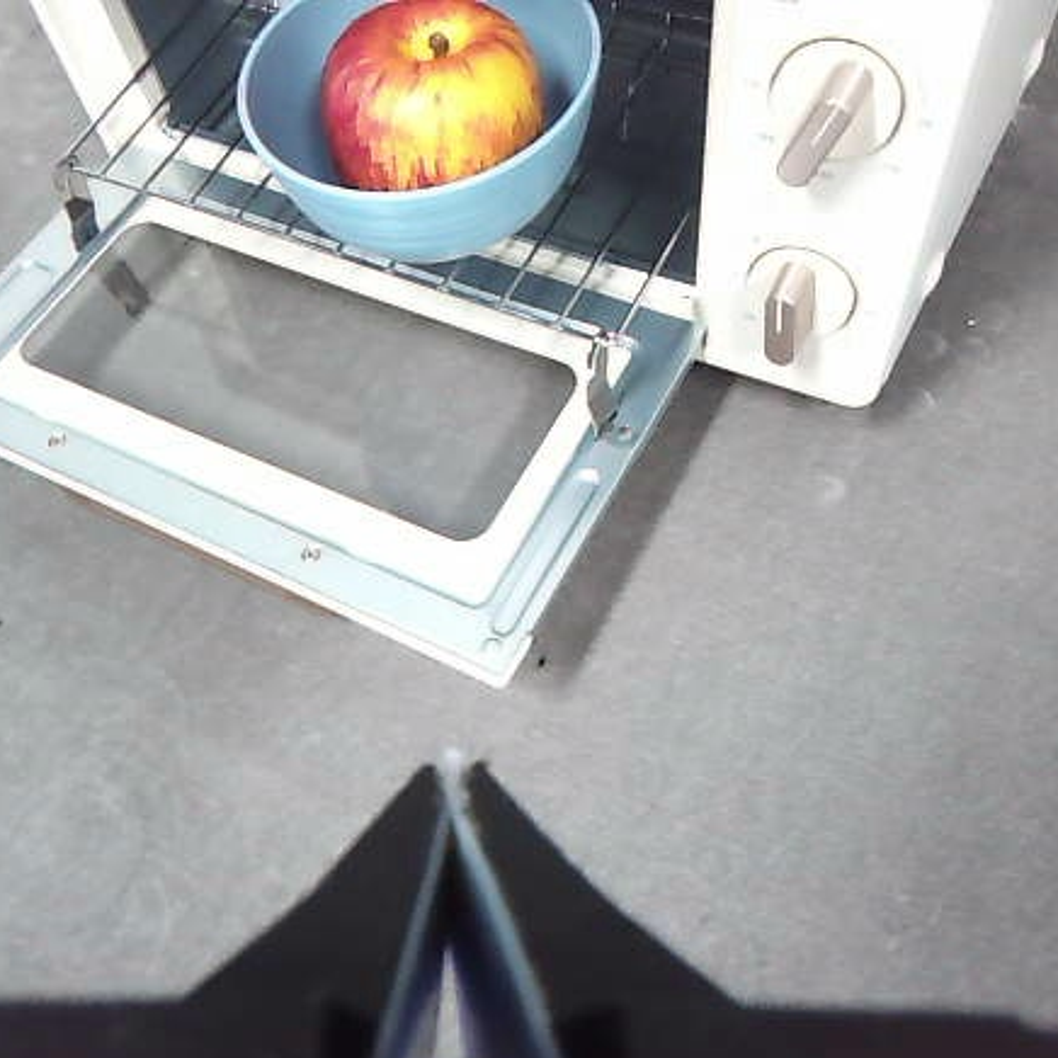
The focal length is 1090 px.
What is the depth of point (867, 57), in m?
0.285
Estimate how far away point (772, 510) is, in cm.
42.0
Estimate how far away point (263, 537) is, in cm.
39.3
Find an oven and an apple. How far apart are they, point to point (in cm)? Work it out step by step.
Oven: at (391, 438), depth ≈ 46.1 cm
Apple: at (433, 95), depth ≈ 33.4 cm
Difference in the image plane ≈ 9.0 cm
Depth difference = 46.1 - 33.4 = 12.7 cm
Total distance = √(difference in the image plane² + depth difference²) = √(9.0² + 12.7²) = 15.6 cm
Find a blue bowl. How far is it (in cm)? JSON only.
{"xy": [433, 224], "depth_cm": 34.1}
